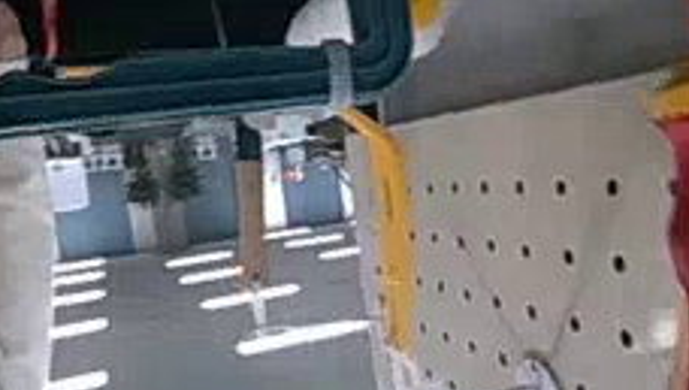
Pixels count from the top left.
the spot at 203,331 observed depth (meters) = 4.15
the spot at 678,149 observed depth (meters) = 0.10
the spot at 282,107 observed depth (meters) = 0.14
the spot at 128,261 observed depth (meters) = 4.47
